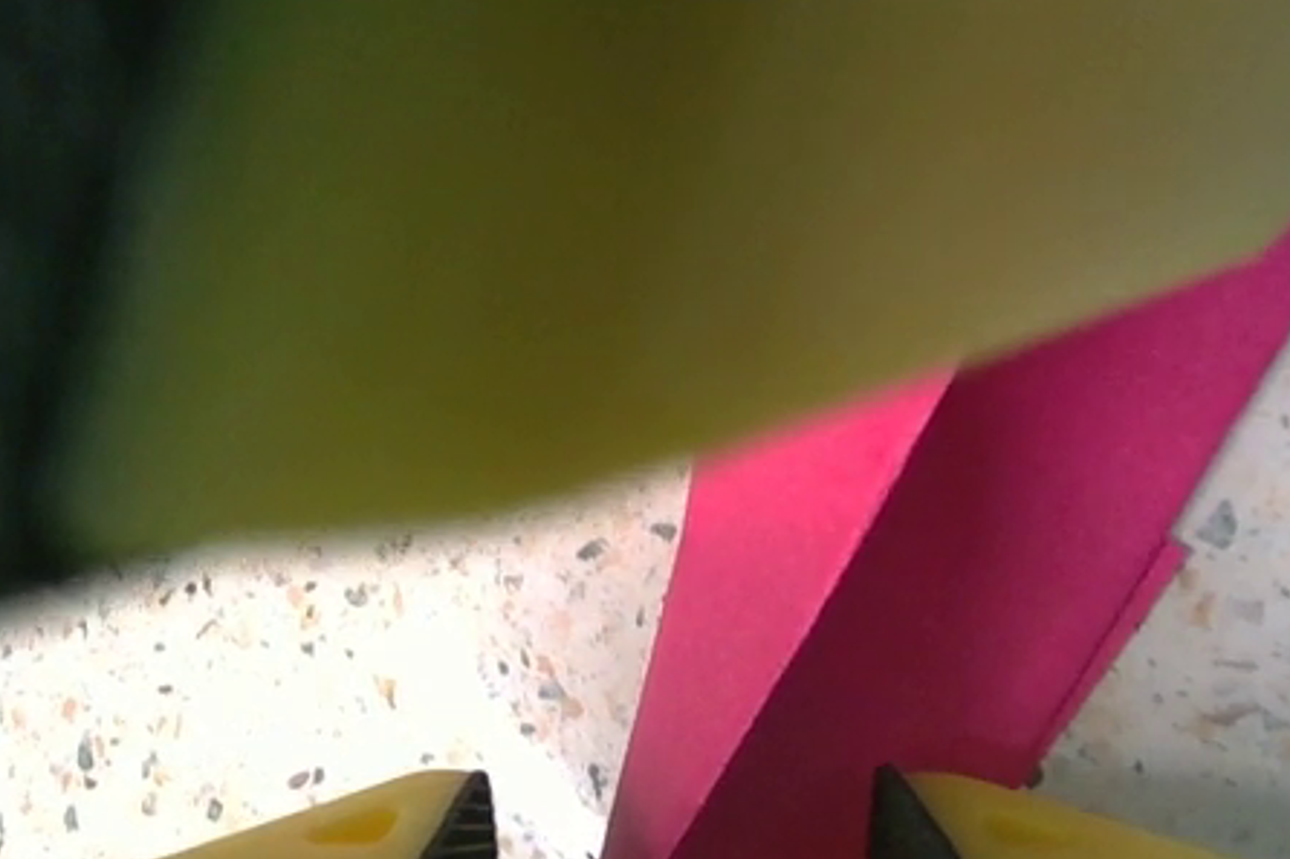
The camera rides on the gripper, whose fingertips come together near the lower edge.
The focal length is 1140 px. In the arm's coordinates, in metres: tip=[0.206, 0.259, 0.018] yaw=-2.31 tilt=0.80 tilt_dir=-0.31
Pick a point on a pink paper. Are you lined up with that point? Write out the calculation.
Pink paper: pixel (915, 611)
Where the gripper would land if lowered vertically: (683, 828)
Gap right in the image ≈ 0.021 m
Gap up in the image ≈ 0.016 m
Image right, in the arm's axes = (cos(yaw), sin(yaw)) = (cos(-2.31), sin(-2.31)) = (-0.674, -0.739)
Image up, in the arm's axes = (-sin(yaw), cos(yaw)) = (0.739, -0.674)
Move = gap right * image right + gap up * image up = 0.021 * (-0.674, -0.739) + 0.016 * (0.739, -0.674) = (-0.002, -0.026) m
Target = tip + move = (0.206, 0.259) + (-0.002, -0.026) = (0.204, 0.233) m
Distance to move = sqrt((-0.002)^2 + (-0.026)^2) = 0.026 m
Lined up (within 0.02 m)? 0.026 >= 0.02, so no
